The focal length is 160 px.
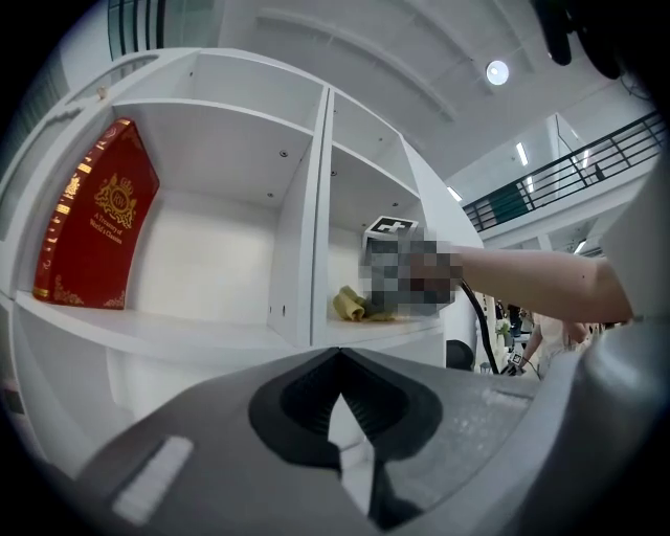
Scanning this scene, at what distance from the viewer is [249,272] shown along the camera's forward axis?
33.5 cm

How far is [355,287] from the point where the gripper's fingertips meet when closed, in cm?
37.8

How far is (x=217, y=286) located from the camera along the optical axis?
0.963 ft

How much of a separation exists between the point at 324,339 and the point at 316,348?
0.036 feet

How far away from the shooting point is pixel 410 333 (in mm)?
220

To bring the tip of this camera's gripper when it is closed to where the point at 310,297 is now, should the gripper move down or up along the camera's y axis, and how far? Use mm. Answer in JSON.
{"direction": "up", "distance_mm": 25}

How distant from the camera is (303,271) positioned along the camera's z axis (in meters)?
0.158

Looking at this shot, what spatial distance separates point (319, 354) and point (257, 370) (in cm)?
4.1

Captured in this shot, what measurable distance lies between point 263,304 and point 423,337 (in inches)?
13.04

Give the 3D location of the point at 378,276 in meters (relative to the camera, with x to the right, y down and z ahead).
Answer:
(0.062, 0.011, 0.226)

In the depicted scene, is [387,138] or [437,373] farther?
[387,138]

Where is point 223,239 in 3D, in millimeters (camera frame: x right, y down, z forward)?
(-261, -70, 317)

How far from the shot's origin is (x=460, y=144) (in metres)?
2.550

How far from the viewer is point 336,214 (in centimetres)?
42.8

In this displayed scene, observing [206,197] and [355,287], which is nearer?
[206,197]

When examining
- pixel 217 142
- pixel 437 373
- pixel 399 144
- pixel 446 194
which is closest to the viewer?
pixel 437 373

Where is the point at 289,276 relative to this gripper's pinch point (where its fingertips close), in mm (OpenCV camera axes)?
(-65, -44, 78)

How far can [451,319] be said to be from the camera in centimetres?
71.2

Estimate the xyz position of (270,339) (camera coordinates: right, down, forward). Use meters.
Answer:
(-0.075, 0.080, 0.163)

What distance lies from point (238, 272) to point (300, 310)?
0.842 feet

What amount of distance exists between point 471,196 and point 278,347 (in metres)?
4.980

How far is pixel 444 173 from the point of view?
342.4 centimetres

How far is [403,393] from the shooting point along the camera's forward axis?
5.2cm

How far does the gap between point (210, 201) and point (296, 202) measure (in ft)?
0.912

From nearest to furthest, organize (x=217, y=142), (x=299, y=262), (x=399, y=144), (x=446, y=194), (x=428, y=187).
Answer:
(x=299, y=262)
(x=217, y=142)
(x=399, y=144)
(x=428, y=187)
(x=446, y=194)

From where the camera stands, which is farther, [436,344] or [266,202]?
[266,202]

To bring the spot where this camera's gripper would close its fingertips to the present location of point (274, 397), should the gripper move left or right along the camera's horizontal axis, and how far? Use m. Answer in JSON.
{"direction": "left", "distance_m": 0.031}
